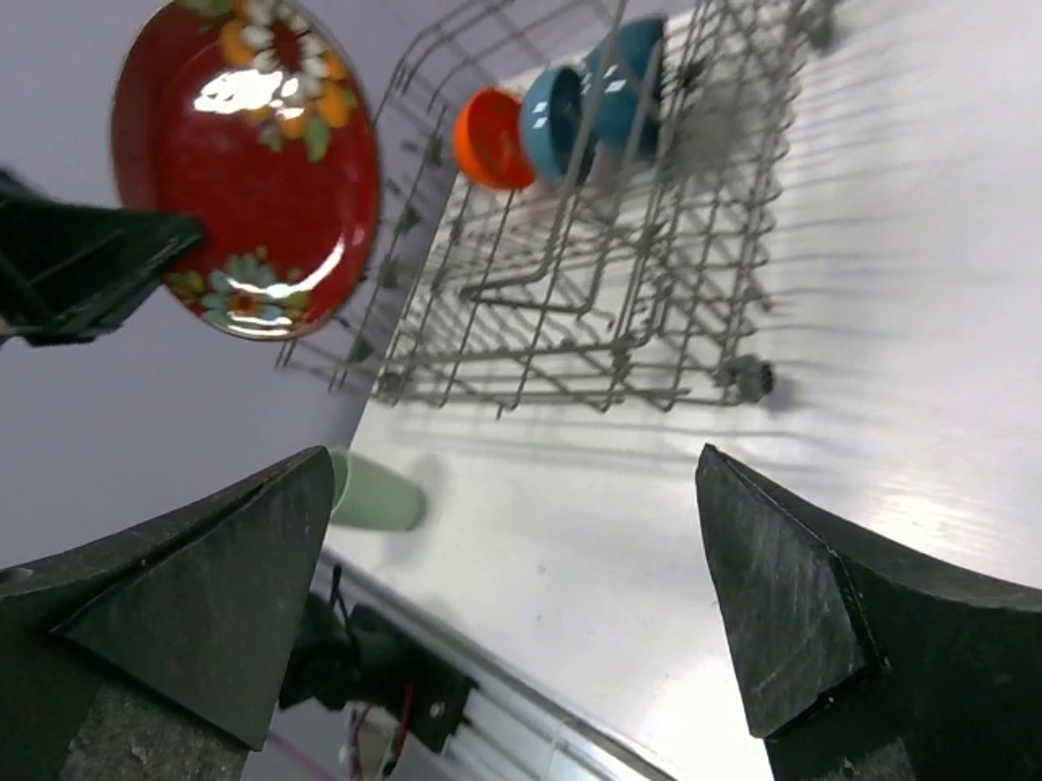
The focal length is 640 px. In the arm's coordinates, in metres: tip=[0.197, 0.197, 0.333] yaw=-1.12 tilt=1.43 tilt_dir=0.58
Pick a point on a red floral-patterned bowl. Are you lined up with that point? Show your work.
Red floral-patterned bowl: at (245, 130)
Where the gripper would land if it went straight down: (915, 626)
Offset right in the picture ≈ -0.139 m
Offset up in the picture ≈ 0.193 m
Picture right, in the arm's axes = (cos(yaw), sin(yaw)) = (cos(-1.12), sin(-1.12)) = (0.436, -0.900)
Picture up, in the arm's axes = (-sin(yaw), cos(yaw)) = (0.900, 0.436)
Move = offset right × picture right + offset up × picture up = -0.139 × (0.436, -0.900) + 0.193 × (0.900, 0.436) = (0.113, 0.209) m
Goal = tip + move = (0.197, 0.197) + (0.113, 0.209) = (0.310, 0.406) m
Length of the move = √(0.113² + 0.209²) = 0.238 m
Lined up (within 0.02 m)? 0.238 ≥ 0.02, so no
